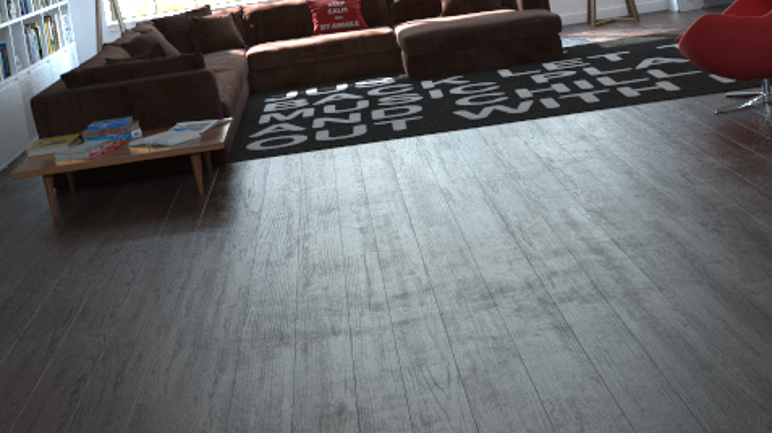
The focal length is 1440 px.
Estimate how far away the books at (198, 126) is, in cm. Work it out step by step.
Endpoints: (172, 127), (232, 121)
Actual span ≈ 33.3 cm
Span in pixels = sqrt((232 - 172)^2 + (127 - 121)^2) = 60 px
Distance from the camera = focal length * actual span / span in pixels = 1440 * 33.3 / 60 = 799.2 cm
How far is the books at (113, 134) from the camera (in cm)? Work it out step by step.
Endpoints: (81, 137), (141, 129)
Actual span ≈ 33.6 cm
Span in pixels = sqrt((141 - 81)^2 + (137 - 129)^2) = 61 px
Distance from the camera = focal length * actual span / span in pixels = 1440 * 33.6 / 61 = 793.2 cm
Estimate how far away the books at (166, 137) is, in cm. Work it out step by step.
Endpoints: (132, 148), (200, 130)
Actual span ≈ 36.9 cm
Span in pixels = sqrt((200 - 132)^2 + (148 - 130)^2) = 70 px
Distance from the camera = focal length * actual span / span in pixels = 1440 * 36.9 / 70 = 759.1 cm
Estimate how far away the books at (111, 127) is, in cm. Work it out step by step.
Endpoints: (81, 131), (140, 127)
Actual span ≈ 32.9 cm
Span in pixels = sqrt((140 - 81)^2 + (131 - 127)^2) = 59 px
Distance from the camera = focal length * actual span / span in pixels = 1440 * 32.9 / 59 = 803.0 cm
